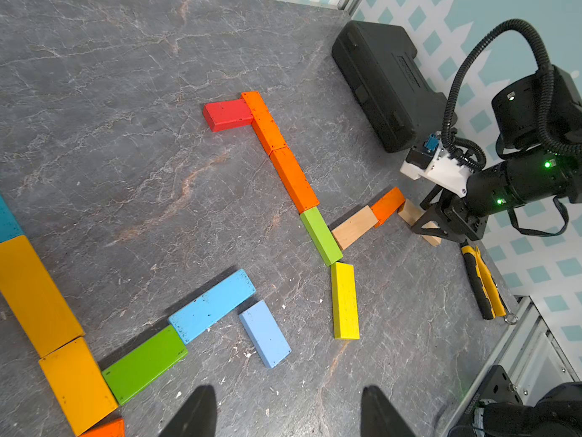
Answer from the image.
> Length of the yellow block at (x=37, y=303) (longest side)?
I make the yellow block at (x=37, y=303) about 89 mm.
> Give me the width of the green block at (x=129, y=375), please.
My estimate is 29 mm.
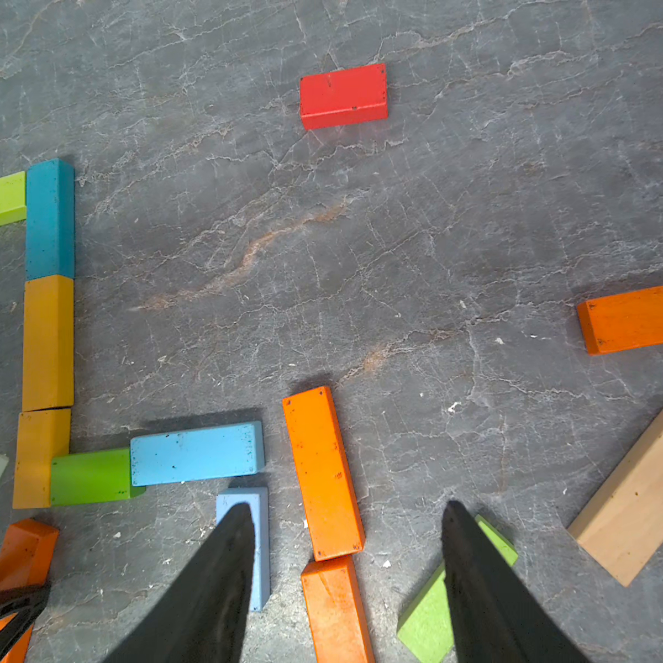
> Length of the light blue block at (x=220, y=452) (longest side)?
I make the light blue block at (x=220, y=452) about 90 mm.
